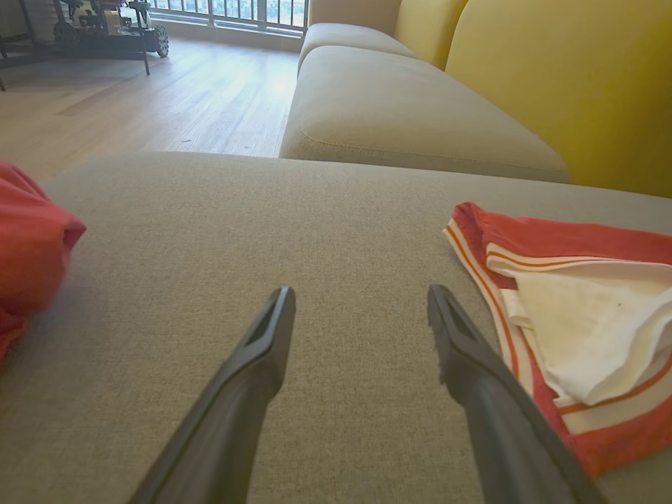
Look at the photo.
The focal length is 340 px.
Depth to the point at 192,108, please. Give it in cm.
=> It's roughly 161.5 cm from the lens.
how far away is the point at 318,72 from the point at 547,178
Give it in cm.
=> Straight line: 63.0 cm.
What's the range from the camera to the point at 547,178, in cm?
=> Approximately 63.4 cm.
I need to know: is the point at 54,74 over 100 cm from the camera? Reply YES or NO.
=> YES
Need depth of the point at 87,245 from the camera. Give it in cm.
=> 25.4 cm, roughly.
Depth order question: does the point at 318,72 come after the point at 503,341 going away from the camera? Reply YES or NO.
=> YES
